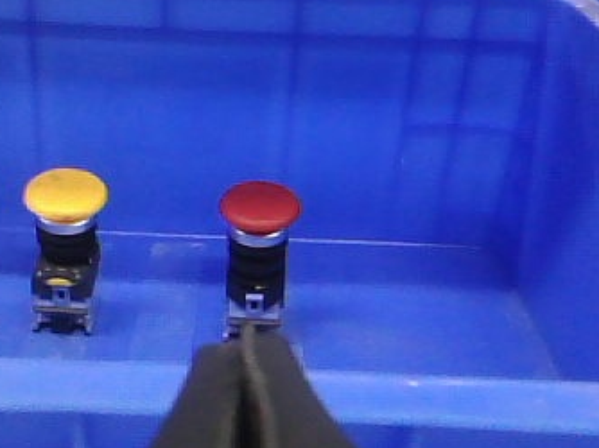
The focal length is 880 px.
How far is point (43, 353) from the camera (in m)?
0.433
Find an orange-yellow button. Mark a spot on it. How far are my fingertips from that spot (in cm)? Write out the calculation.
Where the fingertips would meet: at (248, 406), depth ≈ 11.7 cm
Orange-yellow button: at (65, 194), depth ≈ 41.6 cm
Forward = object depth − fingertip depth = 41.6 − 11.7 = 29.9 cm
Right of the fingertips ≈ -7.8 cm
Down from the fingertips ≈ -1.8 cm
Distance = √(forward² + right² + down²) = √(29.9² + (-7.8)² + (-1.8)²) = 31.0 cm
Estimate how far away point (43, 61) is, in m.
0.467
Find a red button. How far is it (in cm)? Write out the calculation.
Position in the image: (257, 206)
Edge pixels: (219, 207), (300, 207)
Span in pixels = 300 − 219 = 81 px
Physical span ≈ 3.8 cm
Depth = focal length × physical span ÷ span in pixels = 880 × 3.8 ÷ 81 = 41.3 cm
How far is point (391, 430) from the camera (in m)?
0.181
